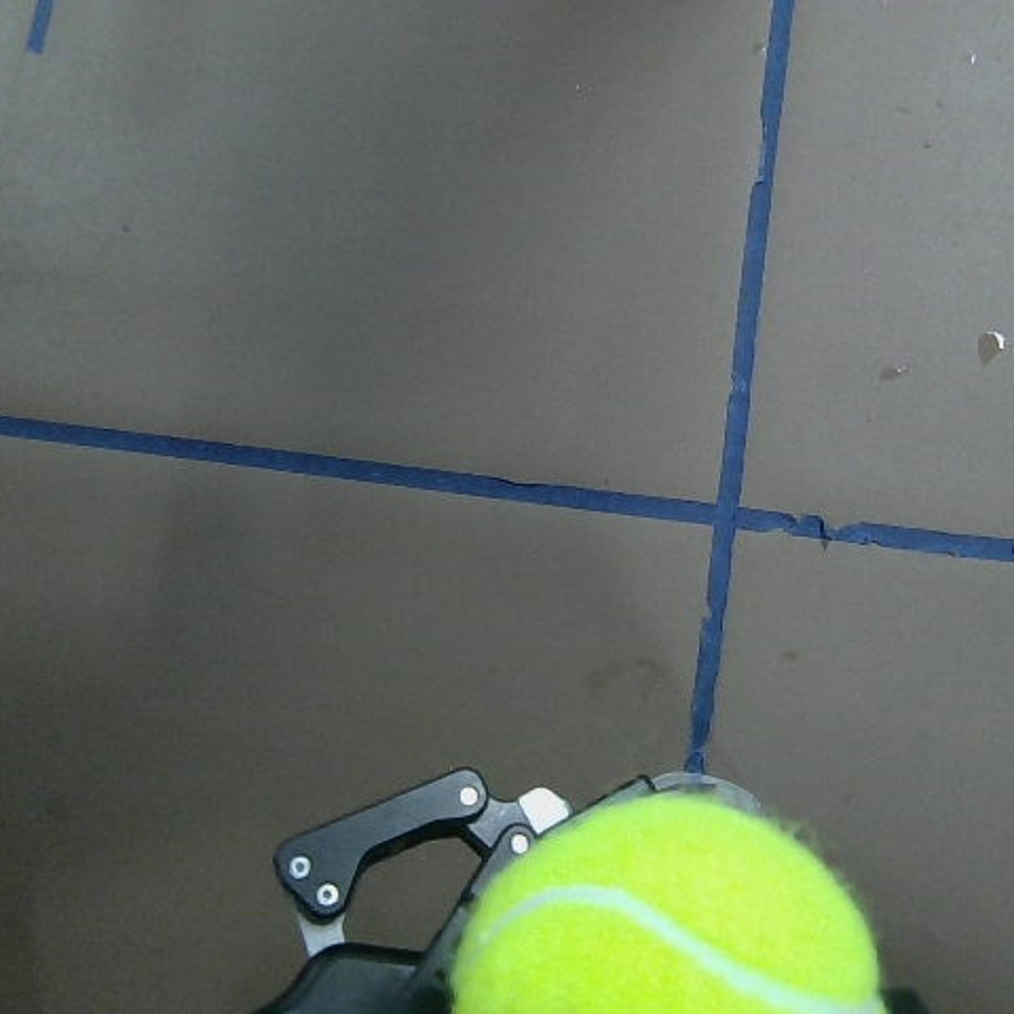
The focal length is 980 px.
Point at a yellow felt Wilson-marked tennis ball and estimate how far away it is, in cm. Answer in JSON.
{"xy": [672, 903], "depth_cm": 15.9}
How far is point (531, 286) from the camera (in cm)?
47.1
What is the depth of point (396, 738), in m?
0.444
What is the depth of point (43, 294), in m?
0.504
